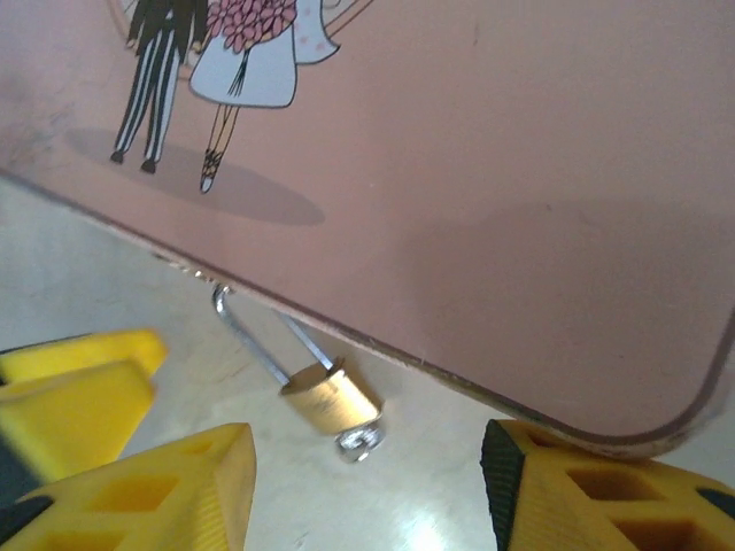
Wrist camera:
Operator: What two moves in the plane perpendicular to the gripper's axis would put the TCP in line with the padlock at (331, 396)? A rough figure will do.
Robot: Left: 1 cm, down: 5 cm
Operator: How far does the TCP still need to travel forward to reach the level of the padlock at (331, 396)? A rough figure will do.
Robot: 8 cm
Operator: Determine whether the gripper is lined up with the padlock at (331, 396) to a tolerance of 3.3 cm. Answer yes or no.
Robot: No
